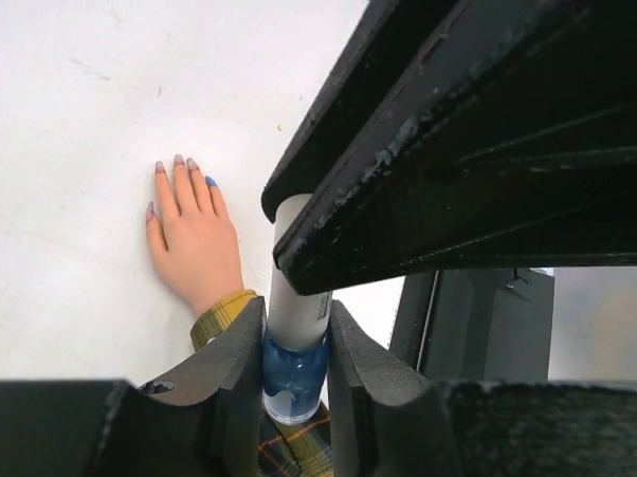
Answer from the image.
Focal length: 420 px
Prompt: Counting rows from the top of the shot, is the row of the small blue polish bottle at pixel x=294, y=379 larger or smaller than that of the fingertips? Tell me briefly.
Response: The row number is larger for the small blue polish bottle at pixel x=294, y=379.

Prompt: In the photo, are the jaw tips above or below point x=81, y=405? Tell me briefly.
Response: The jaw tips appear above point x=81, y=405 in the photo.

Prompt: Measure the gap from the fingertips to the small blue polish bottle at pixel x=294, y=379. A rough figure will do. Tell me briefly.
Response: Estimated at 36 mm.

